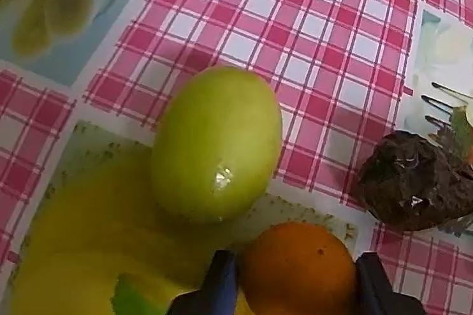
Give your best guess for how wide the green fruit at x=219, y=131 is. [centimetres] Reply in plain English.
Best guess: 3.7 cm.
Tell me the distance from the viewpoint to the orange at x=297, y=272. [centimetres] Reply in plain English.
Around 10.3 cm.
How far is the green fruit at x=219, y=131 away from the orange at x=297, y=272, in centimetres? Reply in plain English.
Roughly 4.4 cm in a straight line.
